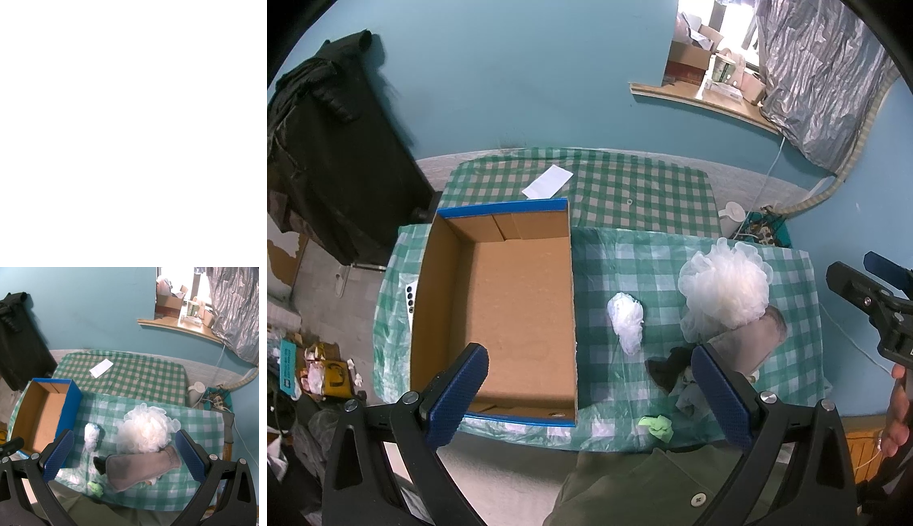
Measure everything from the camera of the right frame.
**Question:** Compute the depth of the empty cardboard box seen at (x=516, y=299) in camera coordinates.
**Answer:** 40.2 centimeters.

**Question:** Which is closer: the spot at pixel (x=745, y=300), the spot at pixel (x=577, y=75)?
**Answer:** The spot at pixel (x=745, y=300).

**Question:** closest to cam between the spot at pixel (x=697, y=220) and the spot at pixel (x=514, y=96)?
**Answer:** The spot at pixel (x=514, y=96).

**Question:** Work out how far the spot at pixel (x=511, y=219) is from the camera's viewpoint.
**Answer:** 38.6 centimeters.

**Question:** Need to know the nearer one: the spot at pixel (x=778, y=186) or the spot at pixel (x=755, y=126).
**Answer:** The spot at pixel (x=755, y=126).

